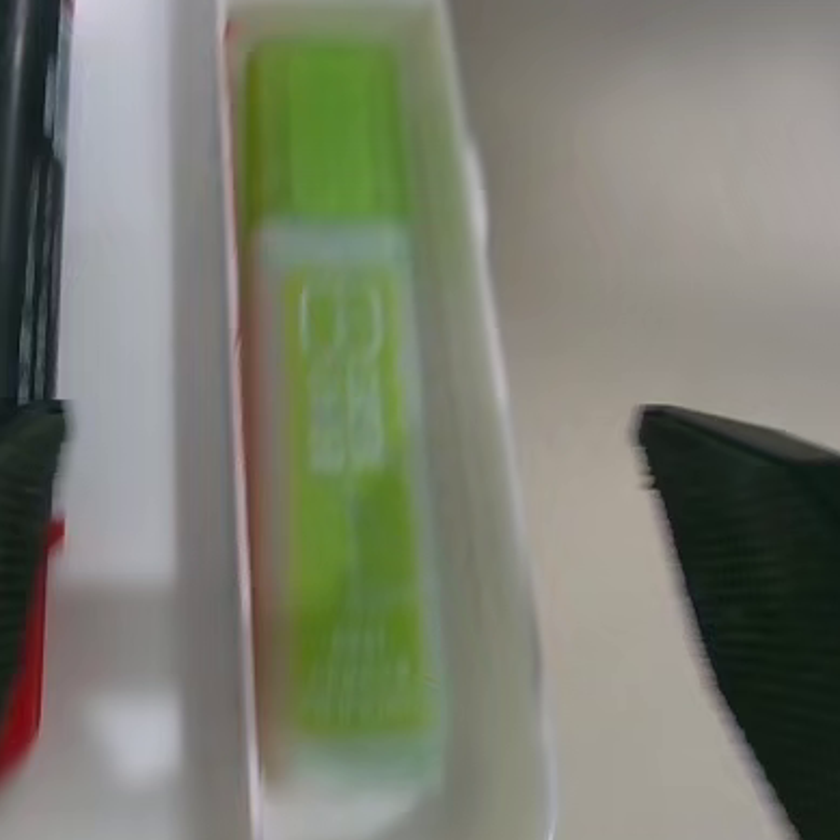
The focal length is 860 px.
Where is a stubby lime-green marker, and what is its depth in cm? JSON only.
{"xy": [353, 702], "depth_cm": 11.0}
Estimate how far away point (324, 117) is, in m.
0.138
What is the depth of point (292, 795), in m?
0.112
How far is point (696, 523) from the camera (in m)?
0.089
